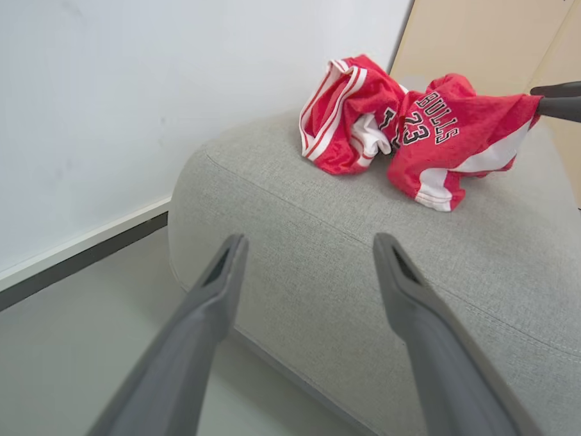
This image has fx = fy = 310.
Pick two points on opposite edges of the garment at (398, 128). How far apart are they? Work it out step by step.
Actual span ≈ 25.5 cm
Endpoints: (307, 103), (513, 160)
Span in pixels = √((513 − 307)² + (160 − 103)²) = 214 px
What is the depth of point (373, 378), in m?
0.336
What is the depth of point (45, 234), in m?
0.509
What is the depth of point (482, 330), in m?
0.281
